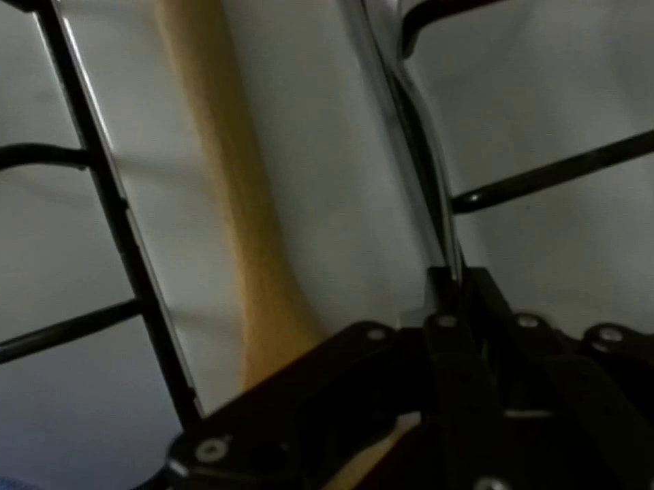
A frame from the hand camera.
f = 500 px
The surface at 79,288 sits 219 millimetres from the camera.
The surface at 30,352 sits 166 millimetres from the camera.
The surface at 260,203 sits 179 millimetres from the camera.
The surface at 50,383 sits 222 millimetres from the camera.
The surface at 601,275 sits 198 millimetres from the camera.
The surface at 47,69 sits 211 millimetres from the camera.
